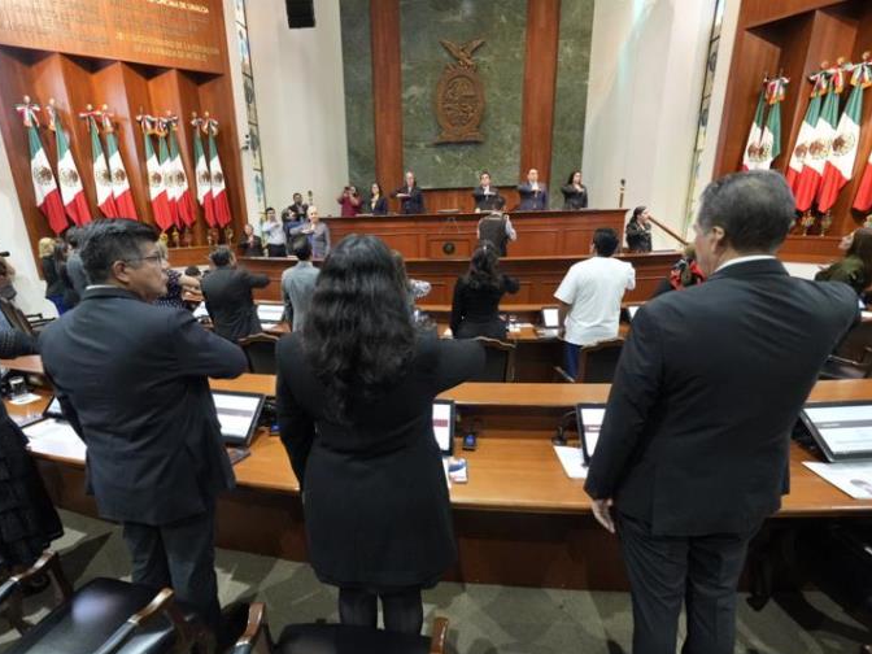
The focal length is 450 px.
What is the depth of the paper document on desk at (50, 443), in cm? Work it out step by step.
Edges: (24, 434), (85, 444)
Physical size ≈ 29.3 cm
Size in the image = √((85 - 24)² + (444 - 434)²) = 62 px
Depth = focal length × physical size / size in the image = 450 × 29.3 / 62 = 212.7 cm
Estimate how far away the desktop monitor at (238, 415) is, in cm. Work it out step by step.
Edges: (238, 392), (238, 447)
Physical size ≈ 25.4 cm
Size in the image = 447 - 392 = 55 px
Depth = focal length × physical size / size in the image = 450 × 25.4 / 55 = 207.8 cm
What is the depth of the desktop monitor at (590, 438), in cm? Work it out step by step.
Edges: (588, 403), (588, 465)
Physical size ≈ 24.8 cm
Size in the image = 465 - 403 = 62 px
Depth = focal length × physical size / size in the image = 450 × 24.8 / 62 = 180.0 cm
